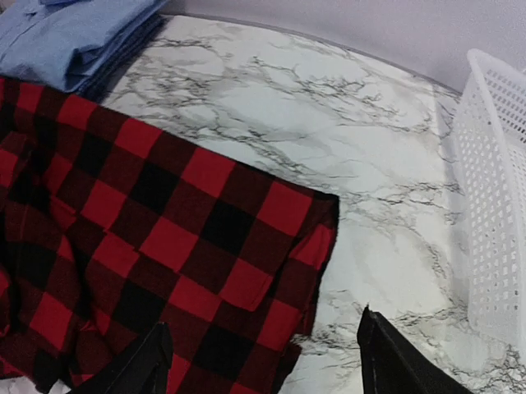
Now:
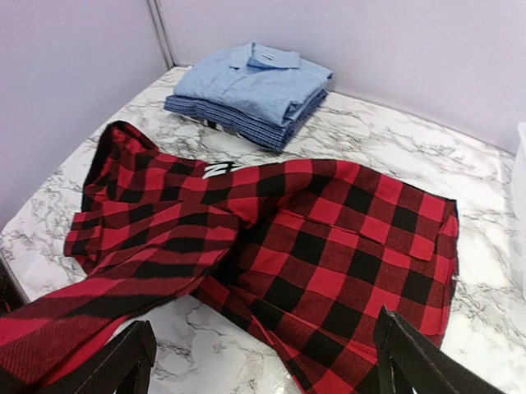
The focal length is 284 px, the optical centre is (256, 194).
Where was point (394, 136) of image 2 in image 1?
[264, 70]
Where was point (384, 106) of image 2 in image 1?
[254, 25]
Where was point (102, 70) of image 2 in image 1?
out of view
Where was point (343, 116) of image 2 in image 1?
[185, 49]
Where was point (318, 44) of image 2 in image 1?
out of view
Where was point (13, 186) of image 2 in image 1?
out of view
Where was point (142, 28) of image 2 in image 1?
out of view
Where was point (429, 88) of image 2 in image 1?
out of view
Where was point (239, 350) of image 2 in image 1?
out of view
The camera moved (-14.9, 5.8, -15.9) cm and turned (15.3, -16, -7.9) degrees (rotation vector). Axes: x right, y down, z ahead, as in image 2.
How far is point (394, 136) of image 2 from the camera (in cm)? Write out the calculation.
In image 1: (264, 70)
Lens distortion: too large to triangulate
Depth by eye: about 49.8 cm
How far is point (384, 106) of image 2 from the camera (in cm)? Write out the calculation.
In image 1: (254, 25)
Lens distortion: too large to triangulate
Depth by eye: about 56.0 cm
